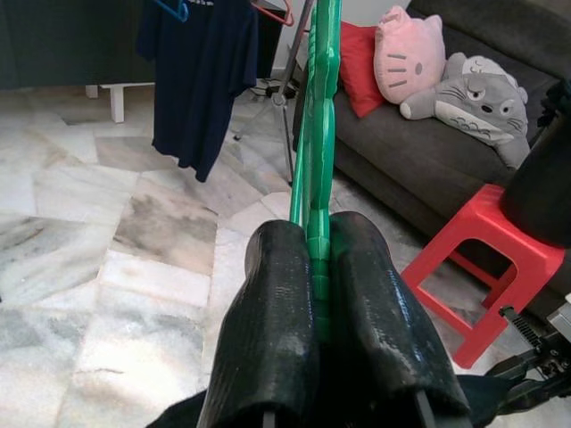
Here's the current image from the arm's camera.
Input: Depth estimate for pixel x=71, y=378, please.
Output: 77.6 cm.
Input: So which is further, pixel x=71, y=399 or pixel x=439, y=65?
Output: Pixel x=439, y=65.
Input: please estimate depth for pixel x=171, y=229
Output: 116.0 cm.
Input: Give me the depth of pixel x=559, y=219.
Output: 88.6 cm.
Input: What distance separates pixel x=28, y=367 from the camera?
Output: 77.0 cm.
